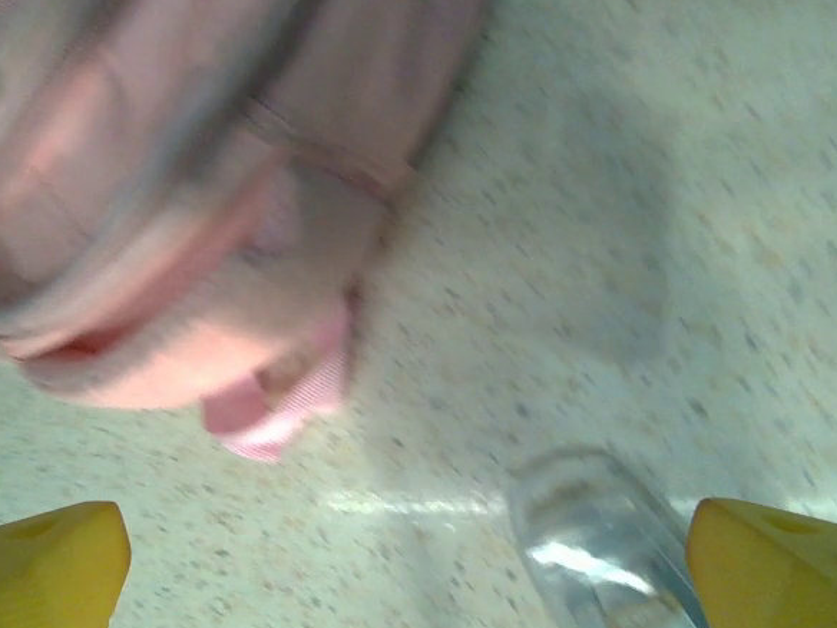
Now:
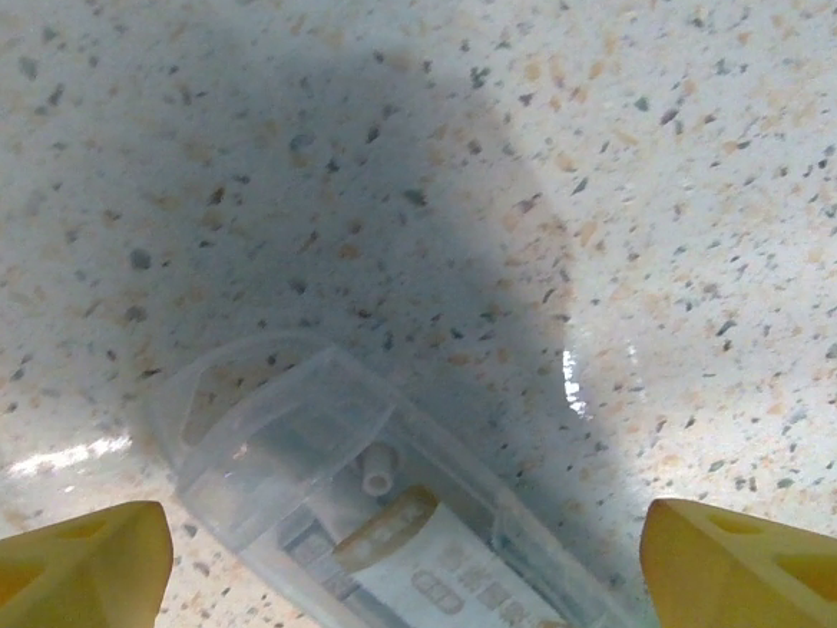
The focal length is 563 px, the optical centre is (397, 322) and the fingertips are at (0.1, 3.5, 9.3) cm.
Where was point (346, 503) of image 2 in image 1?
[617, 590]
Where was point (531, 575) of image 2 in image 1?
out of view
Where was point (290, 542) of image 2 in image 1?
[572, 602]
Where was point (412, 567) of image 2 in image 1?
out of view
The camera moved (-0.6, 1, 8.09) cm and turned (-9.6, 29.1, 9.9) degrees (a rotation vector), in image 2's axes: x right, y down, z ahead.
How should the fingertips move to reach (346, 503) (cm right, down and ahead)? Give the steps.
In image 1: (617, 590)
Lens distortion: small
With the camera's turn undone = (617, 590) rotated by (9.6, -29.1, -9.9) degrees = (347, 454)
Parallax in y = 454 - 503 = -49 px
Pixels from centre = 454 - 322 = 132 px
Depth = (focal length × move down - pixels from centre × move ahead) / parallax = (563 × 1 - 132 × 8.09) / (-49) = (563 - 1067.88) / (-49) = -504.88 / (-49) = 10.3 cm
Right of the camera = (x - centre x) × depth / focal length = (346 - 397) × 10.3 / 563 = -0.9 cm
Down from the camera = (y - centre y) × depth / focal length = (503 - 322) × 10.3 / 563 = 3.3 cm
From the fingertips = (right, down, depth) - fingertips = (-0.9, 3.3, 10.3) - (0.1, 3.5, 9.3) = (-1.0, -0.2, 1.0) cm
Would the fingertips close on that exact spot? maybe
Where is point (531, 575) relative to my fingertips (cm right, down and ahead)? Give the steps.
In image 1: out of view, so can't triangulate
Depth ≈ 10.8 cm
Right of the camera = (x - centre x) × depth / focal length = (531 - 397) × 10.8 / 563 = 2.6 cm
Down from the camera = (y - centre y) × depth / focal length = (575 - 322) × 10.8 / 563 = 4.9 cm
From the fingertips = (right, down, depth) - fingertips = (2.6, 4.9, 10.8) - (0.1, 3.5, 9.3) = (2.5, 1.4, 1.5) cm
Would the fingertips close on that exact spot? no
